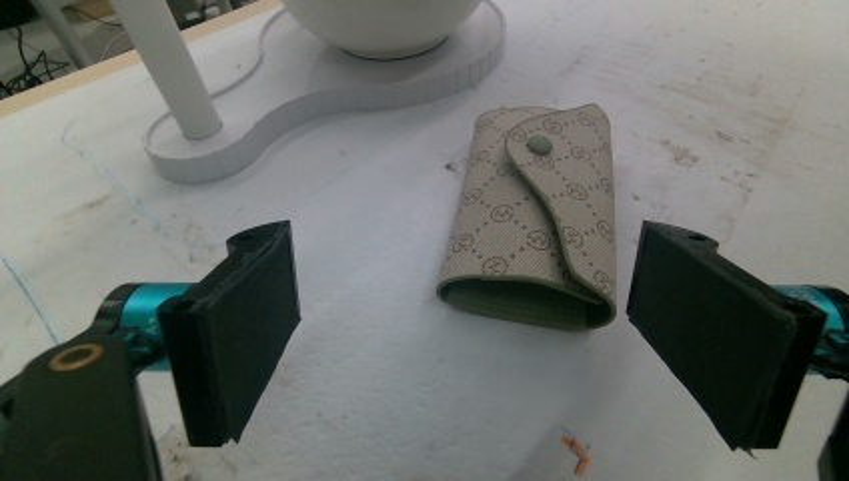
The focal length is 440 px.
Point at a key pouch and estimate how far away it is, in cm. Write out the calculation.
Location: (537, 227)
Endpoints: (455, 217), (613, 217)
Span in the image = 613 - 455 = 158 px
Physical span ~ 5.9 cm
Depth = focal length * physical span / span in the image = 440 * 5.9 / 158 = 16.4 cm
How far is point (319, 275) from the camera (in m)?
0.179
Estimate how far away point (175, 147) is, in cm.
21.8
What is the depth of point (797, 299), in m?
0.068
